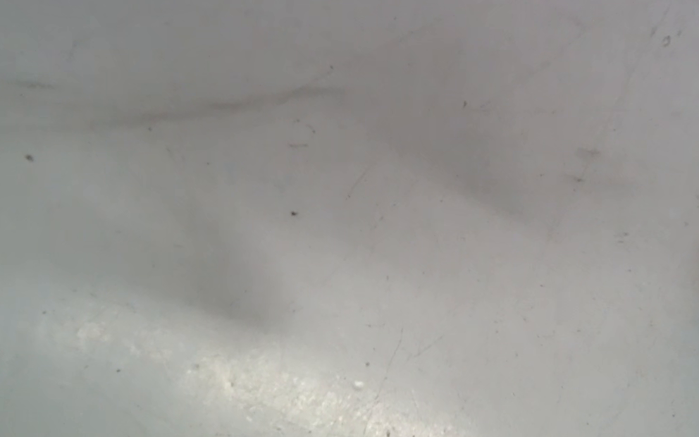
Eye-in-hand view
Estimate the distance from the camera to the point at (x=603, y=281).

136 millimeters

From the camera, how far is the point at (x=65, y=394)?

129 millimeters

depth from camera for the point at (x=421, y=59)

115 millimeters

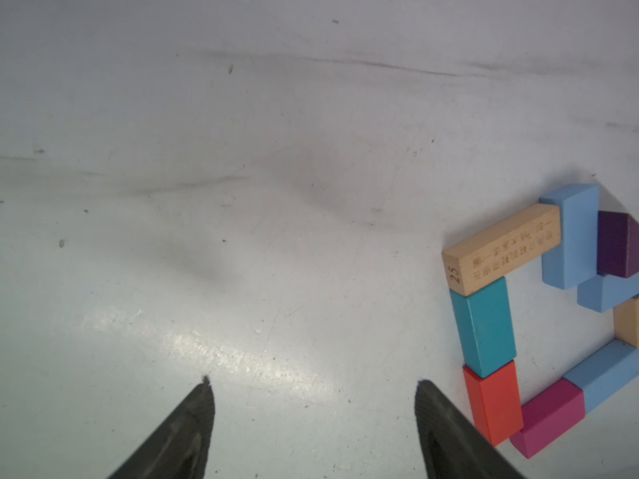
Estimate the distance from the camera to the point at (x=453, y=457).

71 millimeters

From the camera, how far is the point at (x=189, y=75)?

109 millimeters

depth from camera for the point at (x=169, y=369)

132 millimeters

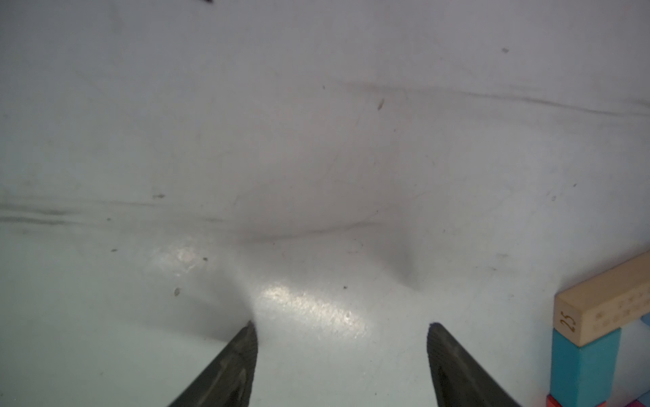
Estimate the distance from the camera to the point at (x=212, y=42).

67 millimeters

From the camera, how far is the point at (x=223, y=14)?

66 millimeters

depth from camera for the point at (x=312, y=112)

78 millimeters

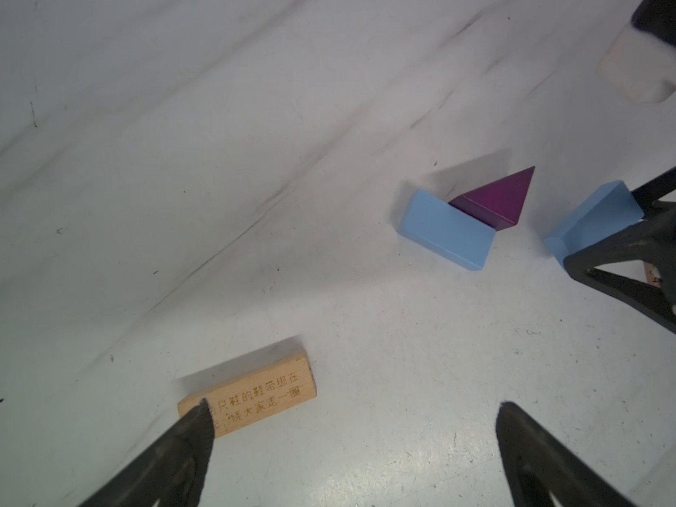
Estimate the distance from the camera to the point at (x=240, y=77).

192 millimeters

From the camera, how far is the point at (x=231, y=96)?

190 millimeters

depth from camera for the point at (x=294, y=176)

190 millimeters

